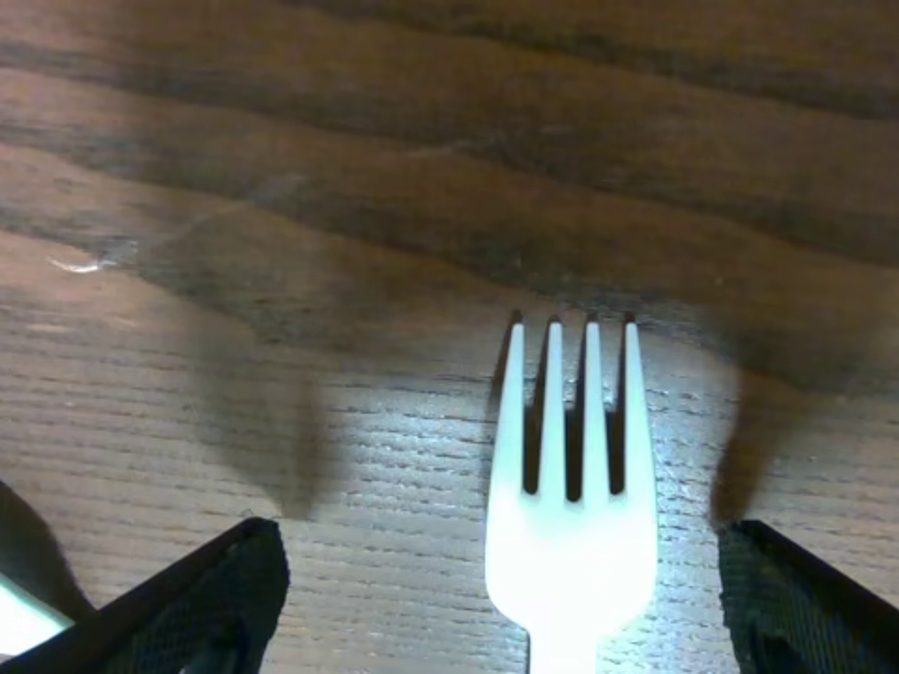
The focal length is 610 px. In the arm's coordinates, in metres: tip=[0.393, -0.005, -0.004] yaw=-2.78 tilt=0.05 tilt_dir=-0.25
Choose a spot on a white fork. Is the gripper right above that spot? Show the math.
White fork: at (572, 549)
Going straight down, the gripper lands at: (490, 553)
Error right in the picture ≈ 0.012 m
Error up in the picture ≈ 0.006 m
Picture right, in the arm's axes = (cos(yaw), sin(yaw)) = (cos(-2.78), sin(-2.78)) = (-0.935, -0.354)
Picture up, in the arm's axes = (-sin(yaw), cos(yaw)) = (0.354, -0.935)
Move = error right · picture right + error up · picture up = 0.012 · (-0.935, -0.354) + 0.006 · (0.354, -0.935) = (-0.009, -0.010) m
Goal = tip + move = (0.393, -0.005) + (-0.009, -0.010) = (0.384, -0.015) m
Distance to move = √((-0.009)² + (-0.010)²) = 0.013 m
Lined up (within 0.02 m)? 0.013 < 0.02, so yes
